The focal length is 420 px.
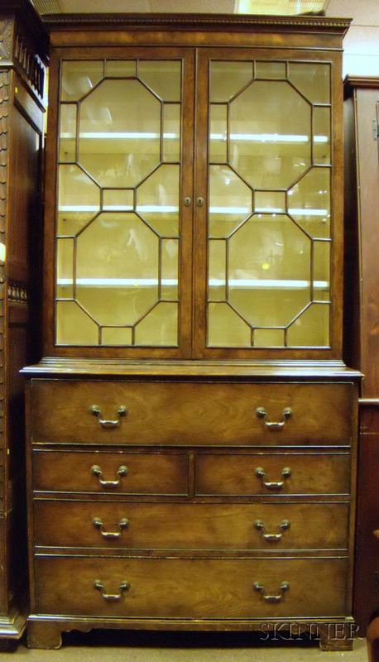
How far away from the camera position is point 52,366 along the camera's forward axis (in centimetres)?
159

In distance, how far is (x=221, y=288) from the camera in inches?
66.0

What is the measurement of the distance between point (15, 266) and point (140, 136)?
72 centimetres

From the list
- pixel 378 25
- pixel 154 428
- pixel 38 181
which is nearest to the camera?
pixel 154 428

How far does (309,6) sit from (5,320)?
2.19m

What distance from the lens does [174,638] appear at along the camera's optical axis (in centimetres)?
165

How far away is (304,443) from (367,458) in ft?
0.97

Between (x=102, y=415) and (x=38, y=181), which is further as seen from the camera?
(x=38, y=181)

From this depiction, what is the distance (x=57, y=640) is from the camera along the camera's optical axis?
5.19ft

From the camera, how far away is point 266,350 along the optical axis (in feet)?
5.40

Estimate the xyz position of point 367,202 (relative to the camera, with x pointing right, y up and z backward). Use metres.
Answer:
(0.72, 0.52, -1.70)

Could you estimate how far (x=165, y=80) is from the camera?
166cm

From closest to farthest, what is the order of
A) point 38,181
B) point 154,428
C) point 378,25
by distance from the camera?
point 154,428 → point 38,181 → point 378,25

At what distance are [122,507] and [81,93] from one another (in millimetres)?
1626

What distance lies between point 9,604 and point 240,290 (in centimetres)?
149

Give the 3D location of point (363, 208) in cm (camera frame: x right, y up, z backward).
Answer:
(70, 49, -169)

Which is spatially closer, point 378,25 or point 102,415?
point 102,415

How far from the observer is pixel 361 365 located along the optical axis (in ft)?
5.51

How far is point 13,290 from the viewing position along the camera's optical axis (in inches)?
63.9

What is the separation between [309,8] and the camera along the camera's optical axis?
7.23 feet

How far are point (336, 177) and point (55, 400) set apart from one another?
4.51 feet

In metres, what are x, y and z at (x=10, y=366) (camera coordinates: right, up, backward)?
(-0.68, -0.14, -1.60)

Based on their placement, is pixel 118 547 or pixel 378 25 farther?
pixel 378 25
